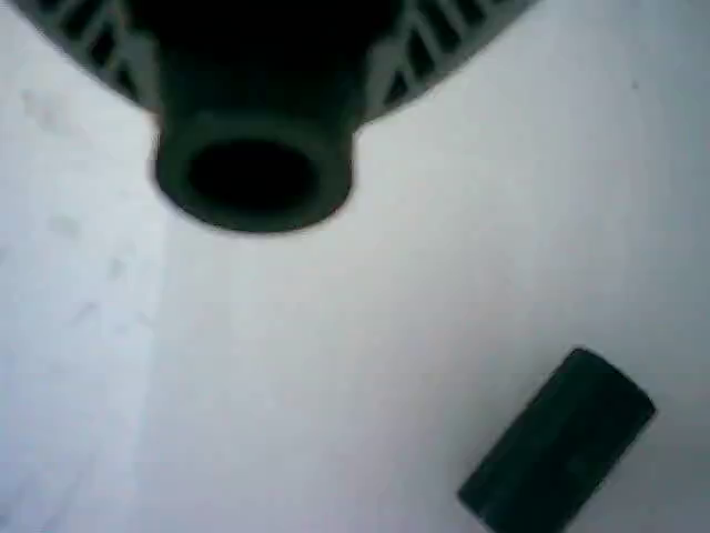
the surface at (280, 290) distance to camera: 21.8 cm
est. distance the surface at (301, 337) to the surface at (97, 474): 10.8 cm
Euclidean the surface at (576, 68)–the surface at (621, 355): 12.8 cm
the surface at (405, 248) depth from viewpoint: 21.8 cm
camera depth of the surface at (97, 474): 22.1 cm
